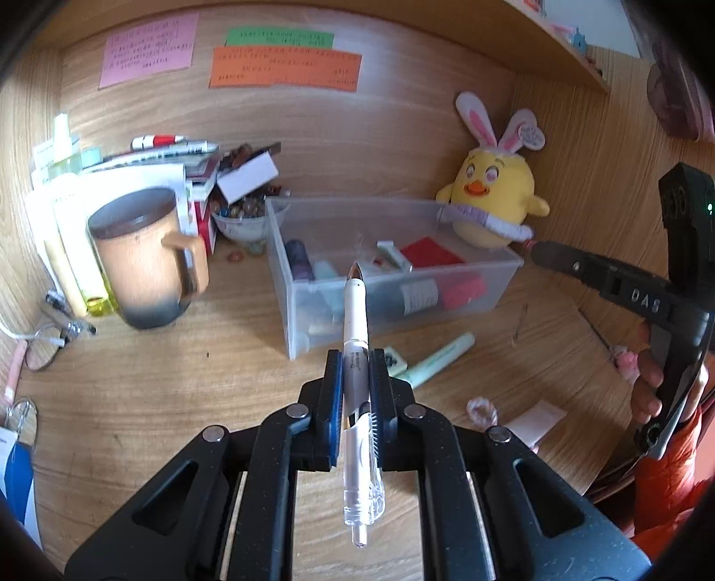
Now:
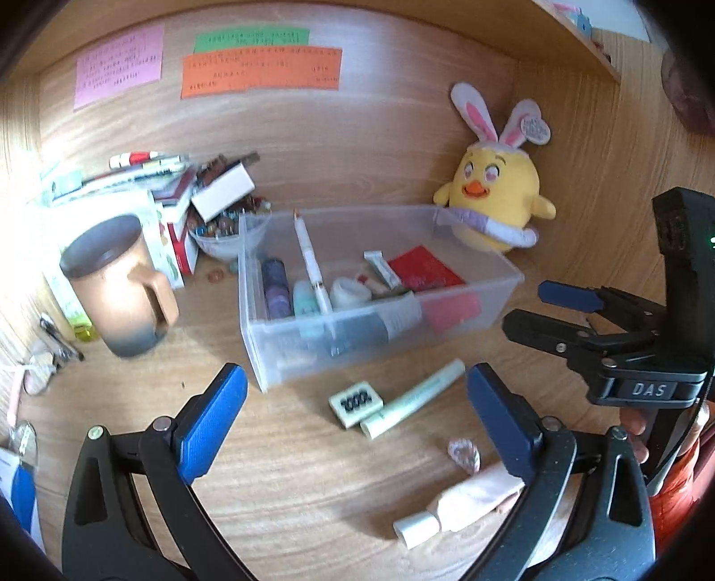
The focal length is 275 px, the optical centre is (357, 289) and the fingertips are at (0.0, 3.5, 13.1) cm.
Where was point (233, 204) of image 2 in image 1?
[255, 190]
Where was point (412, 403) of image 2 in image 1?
[432, 366]
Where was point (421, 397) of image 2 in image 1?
[440, 362]
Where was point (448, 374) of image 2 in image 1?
[462, 344]
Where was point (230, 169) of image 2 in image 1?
[257, 155]
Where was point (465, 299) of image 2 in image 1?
[474, 278]
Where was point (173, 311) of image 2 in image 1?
[204, 278]
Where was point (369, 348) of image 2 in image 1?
[389, 320]
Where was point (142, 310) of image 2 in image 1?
[170, 278]
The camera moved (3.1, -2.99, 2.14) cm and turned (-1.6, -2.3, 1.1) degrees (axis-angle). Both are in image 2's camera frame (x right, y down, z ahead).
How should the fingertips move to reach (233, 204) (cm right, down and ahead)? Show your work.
In image 1: (255, 190)
Lens distortion: too large to triangulate
Estimated depth ≈ 29.5 cm
Right of the camera ≈ -15.0 cm
Down from the camera ≈ -10.2 cm
From the fingertips = (right, down, depth) - fingertips = (-15.0, -10.2, 29.5) - (0.0, 3.5, 13.1) = (-15.0, -13.7, 16.4) cm
Between the fingers? no
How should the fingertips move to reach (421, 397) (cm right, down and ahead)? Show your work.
In image 1: (440, 362)
Lens distortion: too large to triangulate
Estimated depth ≈ 19.9 cm
Right of the camera ≈ 5.0 cm
Down from the camera ≈ 8.5 cm
From the fingertips = (right, down, depth) - fingertips = (5.0, 8.5, 19.9) - (0.0, 3.5, 13.1) = (5.0, 5.0, 6.8) cm
Between the fingers? no
